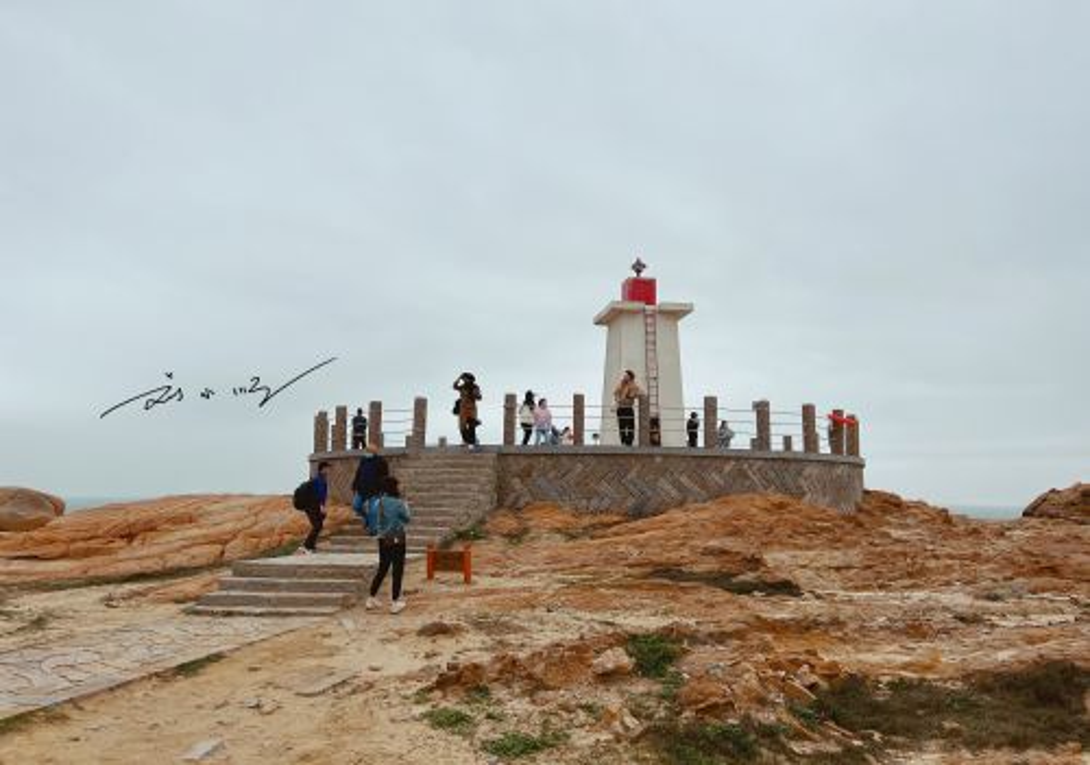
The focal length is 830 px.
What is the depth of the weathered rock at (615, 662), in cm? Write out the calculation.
Edges: (592, 662), (634, 662)
Real size ≈ 35.2 cm
Size in the image = 634 − 592 = 42 px
Distance = focal length × real size ÷ size in the image = 830 × 35.2 ÷ 42 = 695.6 cm
